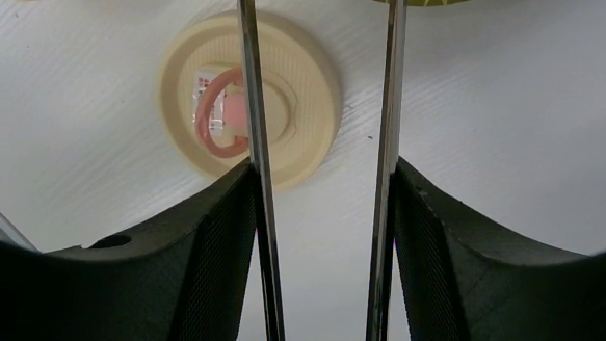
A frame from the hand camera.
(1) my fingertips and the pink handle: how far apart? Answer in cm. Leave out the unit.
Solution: 11.2
